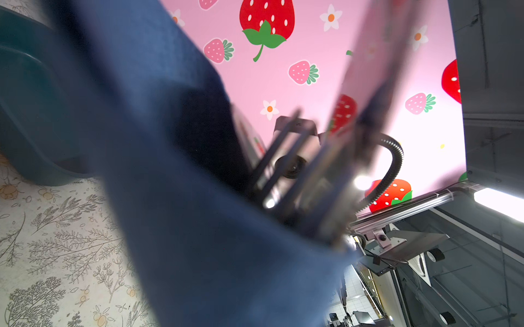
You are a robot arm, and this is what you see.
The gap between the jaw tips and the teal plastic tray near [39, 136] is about 41.2 cm.
